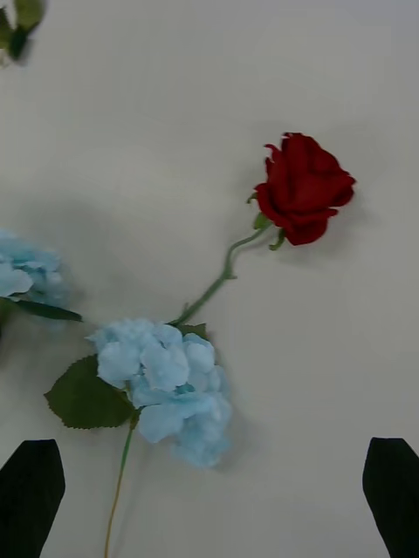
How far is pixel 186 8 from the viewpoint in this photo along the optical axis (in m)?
0.37

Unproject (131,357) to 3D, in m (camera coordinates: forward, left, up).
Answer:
(0.292, 0.063, -0.066)

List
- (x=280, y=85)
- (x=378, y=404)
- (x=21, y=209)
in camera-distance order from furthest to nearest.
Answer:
(x=21, y=209) → (x=280, y=85) → (x=378, y=404)

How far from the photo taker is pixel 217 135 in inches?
14.06

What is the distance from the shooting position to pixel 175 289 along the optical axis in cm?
36.7

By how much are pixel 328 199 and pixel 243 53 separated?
0.644 feet

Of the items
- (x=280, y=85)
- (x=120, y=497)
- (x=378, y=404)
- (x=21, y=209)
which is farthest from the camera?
(x=21, y=209)

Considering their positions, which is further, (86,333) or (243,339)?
(86,333)

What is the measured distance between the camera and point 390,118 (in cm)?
30.3

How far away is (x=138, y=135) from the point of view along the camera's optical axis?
1.278 ft

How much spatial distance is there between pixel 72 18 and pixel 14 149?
0.591 feet

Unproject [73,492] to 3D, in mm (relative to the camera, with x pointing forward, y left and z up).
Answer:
(402, 156, -252)

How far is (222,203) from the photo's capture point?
0.35m

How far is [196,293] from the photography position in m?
0.36

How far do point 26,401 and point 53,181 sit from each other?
11.03 inches

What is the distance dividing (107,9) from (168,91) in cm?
14.5

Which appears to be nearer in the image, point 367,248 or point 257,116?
point 367,248

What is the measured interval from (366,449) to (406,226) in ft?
0.66

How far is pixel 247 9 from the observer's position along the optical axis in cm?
35.1

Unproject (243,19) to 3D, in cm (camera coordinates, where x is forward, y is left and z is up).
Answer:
(35.2, -3.9, 27.1)

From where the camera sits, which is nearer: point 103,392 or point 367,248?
point 367,248

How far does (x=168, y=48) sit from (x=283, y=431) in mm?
424

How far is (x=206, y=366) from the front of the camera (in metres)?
0.32
